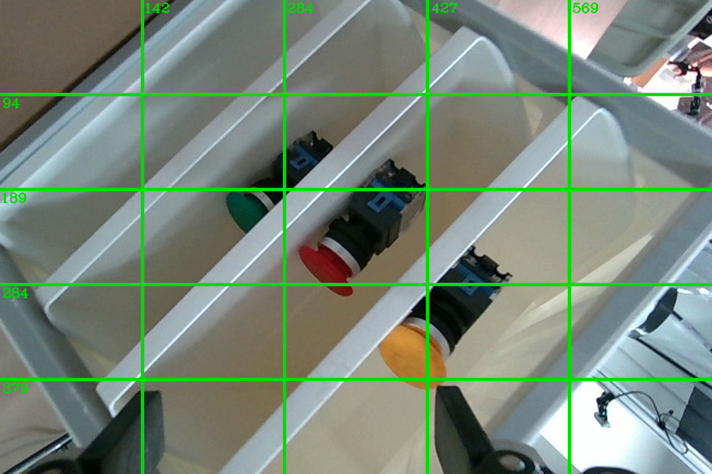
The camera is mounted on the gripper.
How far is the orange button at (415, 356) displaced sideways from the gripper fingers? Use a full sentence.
Laterally, the orange button at (415, 356) lies away from the gripper tips by 5.4 centimetres to the right.
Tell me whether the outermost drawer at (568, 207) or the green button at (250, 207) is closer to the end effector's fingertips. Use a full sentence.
Checking the outermost drawer at (568, 207) against the green button at (250, 207), the one nearer my gripper is the green button.
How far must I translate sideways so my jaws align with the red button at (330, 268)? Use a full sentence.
Lining my fingers up with the red button at (330, 268) takes a sideways move of 1.0 centimetres to the right.
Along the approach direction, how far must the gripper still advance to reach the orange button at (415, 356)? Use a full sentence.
The approach depth from the fingertips to the orange button at (415, 356) is about 7.8 centimetres.
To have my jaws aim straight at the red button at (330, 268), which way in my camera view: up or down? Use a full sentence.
In the wrist camera image, pointing straight at the red button at (330, 268) requires the gripper to move up.
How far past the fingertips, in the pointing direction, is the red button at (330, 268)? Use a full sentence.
Along the gripper's pointing direction, the red button at (330, 268) lies ahead of the fingertips by 10.3 centimetres.
